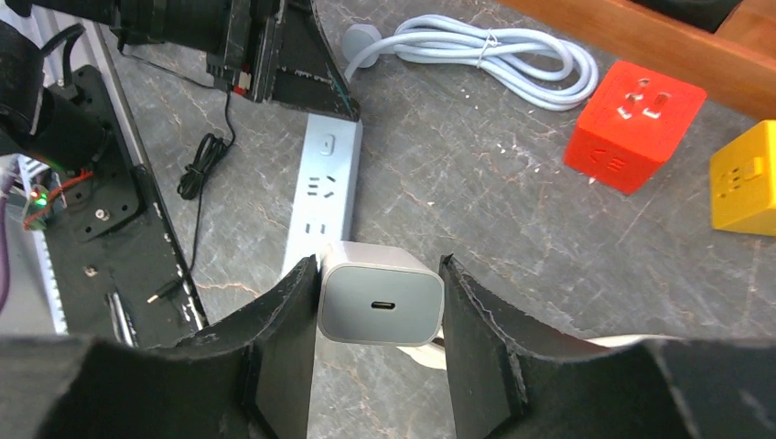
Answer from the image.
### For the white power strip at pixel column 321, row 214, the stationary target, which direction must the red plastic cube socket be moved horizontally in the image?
left

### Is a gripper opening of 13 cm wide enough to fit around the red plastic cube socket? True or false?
true

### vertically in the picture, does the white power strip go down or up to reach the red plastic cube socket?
up

